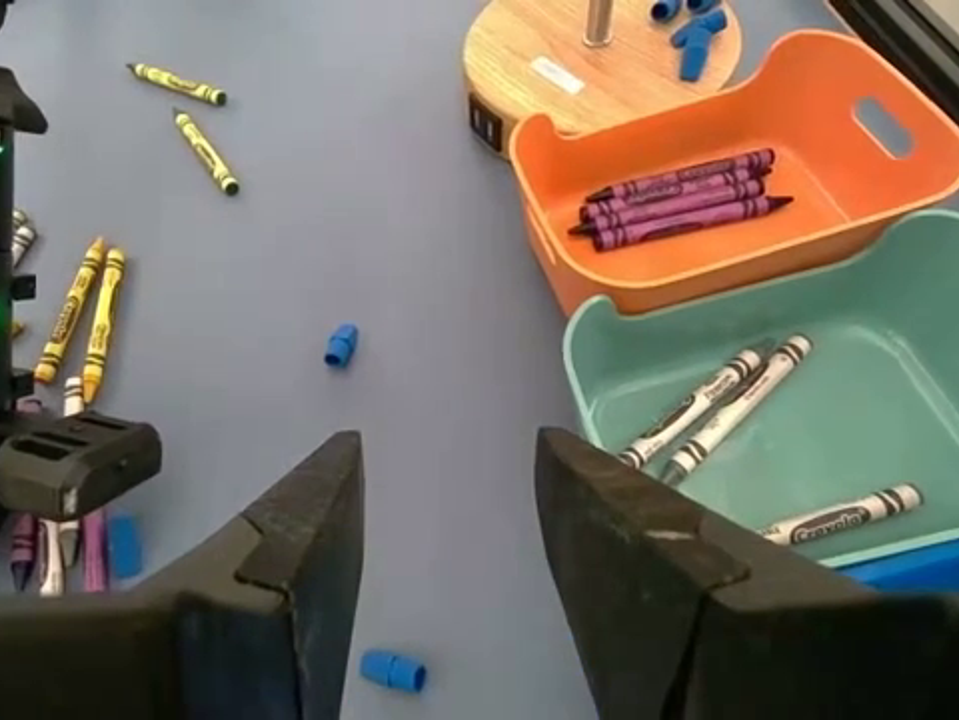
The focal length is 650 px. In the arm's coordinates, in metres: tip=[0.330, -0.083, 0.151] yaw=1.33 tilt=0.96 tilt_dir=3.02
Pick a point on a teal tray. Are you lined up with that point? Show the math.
Teal tray: at (948, 361)
Going straight down, the gripper lands at: (482, 640)
Error right in the picture ≈ 0.181 m
Error up in the picture ≈ 0.088 m
Picture right, in the arm's axes = (cos(yaw), sin(yaw)) = (cos(1.33), sin(1.33)) = (0.238, 0.971)
Picture up, in the arm's axes = (-sin(yaw), cos(yaw)) = (-0.971, 0.238)
Move = error right × picture right + error up × picture up = 0.181 × (0.238, 0.971) + 0.088 × (-0.971, 0.238) = (-0.042, 0.197) m
Goal = tip + move = (0.330, -0.083) + (-0.042, 0.197) = (0.288, 0.114) m
Distance to move = √((-0.042)² + 0.197²) = 0.201 m
Lined up (within 0.02 m)? 0.201 ≥ 0.02, so no
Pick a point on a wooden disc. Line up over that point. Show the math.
Wooden disc: at (588, 59)
Going straight down, the gripper lands at: (482, 640)
Error right in the picture ≈ 0.078 m
Error up in the picture ≈ 0.266 m
Picture right, in the arm's axes = (cos(yaw), sin(yaw)) = (cos(1.33), sin(1.33)) = (0.238, 0.971)
Picture up, in the arm's axes = (-sin(yaw), cos(yaw)) = (-0.971, 0.238)
Move = error right × picture right + error up × picture up = 0.078 × (0.238, 0.971) + 0.266 × (-0.971, 0.238) = (-0.240, 0.139) m
Goal = tip + move = (0.330, -0.083) + (-0.240, 0.139) = (0.090, 0.056) m
Distance to move = √((-0.240)² + 0.139²) = 0.277 m
Lined up to begin with (within 0.02 m)? 0.277 ≥ 0.02, so no
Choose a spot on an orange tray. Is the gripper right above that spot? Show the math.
Orange tray: at (868, 149)
Going straight down, the gripper lands at: (482, 640)
Error right in the picture ≈ 0.179 m
Error up in the picture ≈ 0.180 m
Picture right, in the arm's axes = (cos(yaw), sin(yaw)) = (cos(1.33), sin(1.33)) = (0.238, 0.971)
Picture up, in the arm's axes = (-sin(yaw), cos(yaw)) = (-0.971, 0.238)
Move = error right × picture right + error up × picture up = 0.179 × (0.238, 0.971) + 0.180 × (-0.971, 0.238) = (-0.132, 0.217) m
Goal = tip + move = (0.330, -0.083) + (-0.132, 0.217) = (0.198, 0.134) m
Distance to move = √((-0.132)² + 0.217²) = 0.254 m
Lined up (within 0.02 m)? 0.254 ≥ 0.02, so no
